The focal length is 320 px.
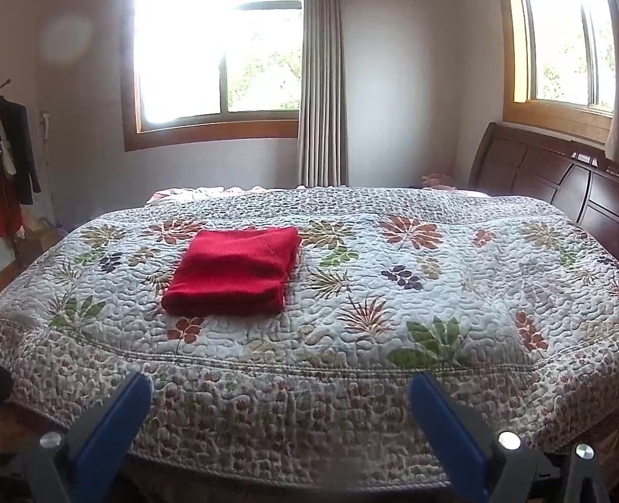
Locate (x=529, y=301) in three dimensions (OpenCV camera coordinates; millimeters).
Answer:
(437, 84, 508)

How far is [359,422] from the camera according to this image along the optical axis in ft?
1.173

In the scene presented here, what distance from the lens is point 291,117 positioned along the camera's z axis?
2.286m

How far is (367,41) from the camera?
74.46 inches

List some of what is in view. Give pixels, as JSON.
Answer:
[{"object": "dark wood headboard", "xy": [588, 197]}]

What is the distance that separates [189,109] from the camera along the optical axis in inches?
87.96

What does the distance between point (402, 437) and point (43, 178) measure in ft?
10.202

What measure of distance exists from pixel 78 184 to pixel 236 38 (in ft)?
5.991

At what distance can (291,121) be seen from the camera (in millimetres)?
2254

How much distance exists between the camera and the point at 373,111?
2133 mm

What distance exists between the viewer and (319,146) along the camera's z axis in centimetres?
215.8

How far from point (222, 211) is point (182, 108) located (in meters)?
1.883

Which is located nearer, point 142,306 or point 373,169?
point 142,306

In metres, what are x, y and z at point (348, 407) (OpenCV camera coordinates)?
(0.053, 0.197, 0.366)

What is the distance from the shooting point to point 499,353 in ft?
1.322

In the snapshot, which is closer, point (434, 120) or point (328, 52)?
point (328, 52)

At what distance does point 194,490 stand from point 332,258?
1.601 feet

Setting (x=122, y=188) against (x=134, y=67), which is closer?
(x=134, y=67)
